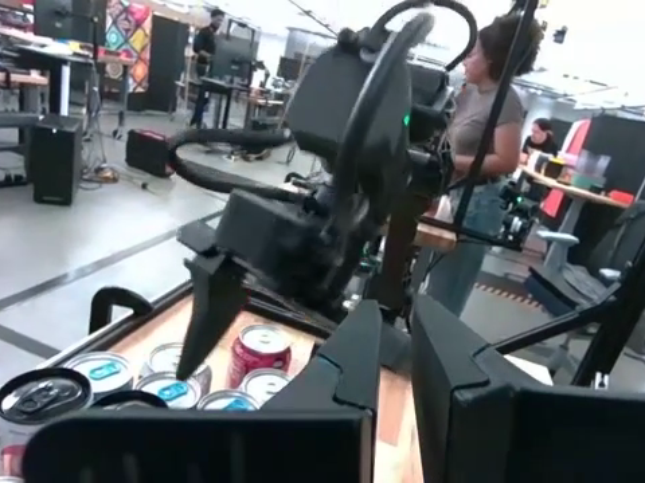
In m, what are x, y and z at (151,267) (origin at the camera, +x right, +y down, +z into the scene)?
(-1.051, 0.162, 2.717)

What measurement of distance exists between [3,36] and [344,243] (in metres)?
4.25

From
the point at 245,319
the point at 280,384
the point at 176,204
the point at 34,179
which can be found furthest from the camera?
the point at 176,204

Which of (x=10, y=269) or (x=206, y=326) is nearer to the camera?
(x=206, y=326)

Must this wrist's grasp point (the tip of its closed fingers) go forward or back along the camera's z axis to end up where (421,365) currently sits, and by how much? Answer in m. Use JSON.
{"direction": "back", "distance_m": 0.019}

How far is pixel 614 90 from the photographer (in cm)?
418.2

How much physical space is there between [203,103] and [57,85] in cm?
186.4

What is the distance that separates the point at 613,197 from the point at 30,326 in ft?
12.92

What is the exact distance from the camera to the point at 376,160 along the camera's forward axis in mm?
234

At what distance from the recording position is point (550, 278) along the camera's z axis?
202.4 centimetres

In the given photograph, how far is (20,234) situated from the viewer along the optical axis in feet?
9.04

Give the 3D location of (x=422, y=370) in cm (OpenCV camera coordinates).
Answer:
(2.1, 2.7, 8.8)

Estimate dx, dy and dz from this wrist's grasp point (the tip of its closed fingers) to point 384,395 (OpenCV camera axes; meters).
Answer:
(0.087, 0.228, 0.586)

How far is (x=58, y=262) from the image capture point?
8.293 ft

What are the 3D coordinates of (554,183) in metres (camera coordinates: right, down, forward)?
(1.804, -0.455, 3.304)

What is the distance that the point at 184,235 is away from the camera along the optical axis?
31.0 cm

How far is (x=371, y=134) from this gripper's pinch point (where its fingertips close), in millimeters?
136

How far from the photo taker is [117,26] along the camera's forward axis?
4.93m

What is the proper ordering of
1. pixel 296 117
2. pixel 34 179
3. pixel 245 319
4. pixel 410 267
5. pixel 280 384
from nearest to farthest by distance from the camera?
1. pixel 296 117
2. pixel 280 384
3. pixel 410 267
4. pixel 245 319
5. pixel 34 179

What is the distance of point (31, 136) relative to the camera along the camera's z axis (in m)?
3.12

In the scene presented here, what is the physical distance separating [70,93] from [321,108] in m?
4.49

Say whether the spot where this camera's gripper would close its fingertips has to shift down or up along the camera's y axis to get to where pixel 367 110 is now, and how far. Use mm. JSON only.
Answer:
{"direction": "up", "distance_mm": 84}

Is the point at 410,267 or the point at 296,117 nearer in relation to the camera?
the point at 296,117

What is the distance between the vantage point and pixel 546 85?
4387 mm

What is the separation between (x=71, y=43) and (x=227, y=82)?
1.73 meters

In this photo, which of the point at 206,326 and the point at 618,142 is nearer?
the point at 206,326

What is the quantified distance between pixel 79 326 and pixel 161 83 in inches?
165.70
